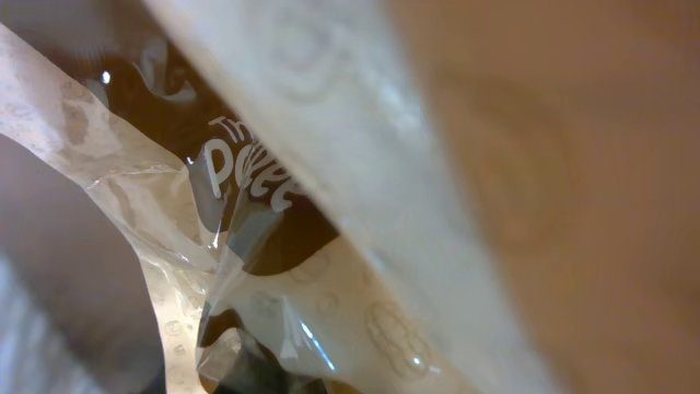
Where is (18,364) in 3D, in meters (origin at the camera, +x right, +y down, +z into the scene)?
(-0.328, 0.169, 0.353)

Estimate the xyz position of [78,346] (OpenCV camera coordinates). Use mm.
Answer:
(-286, 161, 375)

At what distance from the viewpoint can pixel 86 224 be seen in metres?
0.25

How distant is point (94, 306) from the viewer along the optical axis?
0.32 meters

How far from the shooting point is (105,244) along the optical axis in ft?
0.84

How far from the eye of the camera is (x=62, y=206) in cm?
25.1

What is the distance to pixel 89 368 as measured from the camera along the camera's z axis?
39.0 centimetres

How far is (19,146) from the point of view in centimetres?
23.5

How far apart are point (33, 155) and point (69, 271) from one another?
0.382 ft

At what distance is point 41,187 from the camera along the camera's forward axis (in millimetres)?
250

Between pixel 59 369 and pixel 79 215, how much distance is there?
0.819 ft

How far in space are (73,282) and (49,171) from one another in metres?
0.12

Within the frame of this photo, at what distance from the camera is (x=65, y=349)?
1.259 feet

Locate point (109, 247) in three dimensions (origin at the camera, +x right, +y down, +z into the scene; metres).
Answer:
(-0.172, 0.038, 0.256)

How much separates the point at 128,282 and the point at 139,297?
0.56 inches

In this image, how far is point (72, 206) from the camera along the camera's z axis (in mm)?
247
